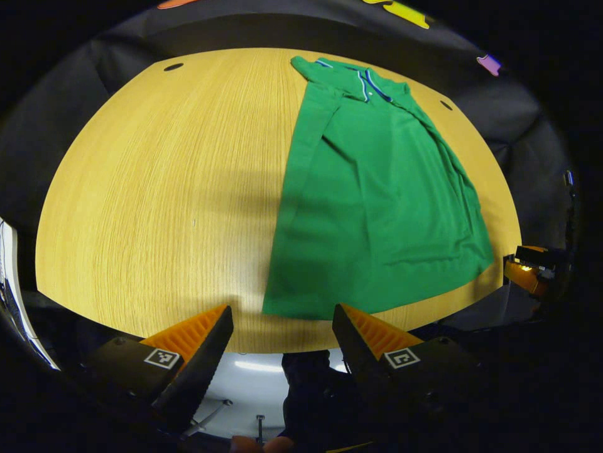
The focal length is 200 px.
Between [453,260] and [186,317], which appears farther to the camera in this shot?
[453,260]

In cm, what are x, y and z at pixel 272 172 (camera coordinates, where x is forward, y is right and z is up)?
(17.8, -2.6, 5.6)

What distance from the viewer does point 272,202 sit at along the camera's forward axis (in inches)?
6.63

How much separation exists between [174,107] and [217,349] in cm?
31.7

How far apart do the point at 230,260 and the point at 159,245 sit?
0.064 m

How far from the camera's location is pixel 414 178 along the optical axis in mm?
211

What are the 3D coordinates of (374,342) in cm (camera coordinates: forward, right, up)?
(8.4, 3.9, -6.8)

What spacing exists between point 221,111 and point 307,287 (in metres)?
0.245

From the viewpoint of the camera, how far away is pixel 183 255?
0.449ft

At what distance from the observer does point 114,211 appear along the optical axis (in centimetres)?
12.9

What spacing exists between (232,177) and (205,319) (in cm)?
13.3

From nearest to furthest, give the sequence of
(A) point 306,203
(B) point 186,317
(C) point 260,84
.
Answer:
1. (B) point 186,317
2. (A) point 306,203
3. (C) point 260,84

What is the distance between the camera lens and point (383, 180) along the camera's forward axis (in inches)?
7.78

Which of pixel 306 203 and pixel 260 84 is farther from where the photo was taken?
pixel 260 84

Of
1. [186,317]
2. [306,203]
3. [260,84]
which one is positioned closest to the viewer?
[186,317]

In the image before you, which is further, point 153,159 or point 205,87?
point 205,87

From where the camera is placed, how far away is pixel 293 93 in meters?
0.243

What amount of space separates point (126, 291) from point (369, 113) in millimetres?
383

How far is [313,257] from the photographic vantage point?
0.157 m

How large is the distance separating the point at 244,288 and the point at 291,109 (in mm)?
242

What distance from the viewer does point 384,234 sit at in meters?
0.176

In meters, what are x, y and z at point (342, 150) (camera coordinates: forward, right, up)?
(0.202, 0.045, 0.093)

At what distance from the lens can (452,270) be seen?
0.600 feet
